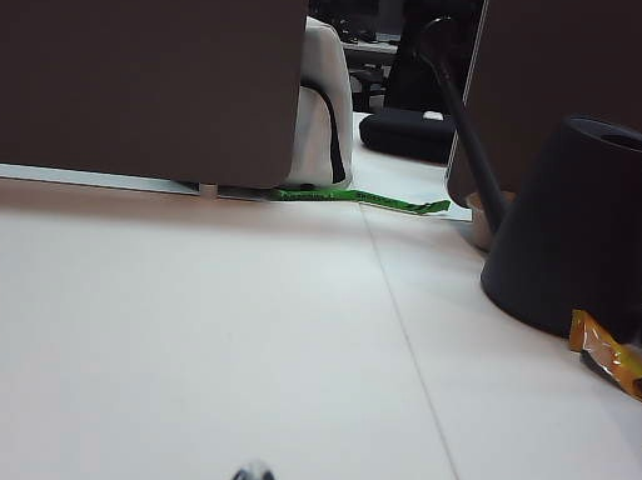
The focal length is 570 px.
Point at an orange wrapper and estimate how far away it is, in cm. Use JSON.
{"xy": [613, 355], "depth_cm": 45.4}
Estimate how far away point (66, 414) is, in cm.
34.6
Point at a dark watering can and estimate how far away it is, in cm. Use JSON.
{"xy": [582, 241], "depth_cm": 47.9}
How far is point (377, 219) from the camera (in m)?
0.73
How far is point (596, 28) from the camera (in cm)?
64.7
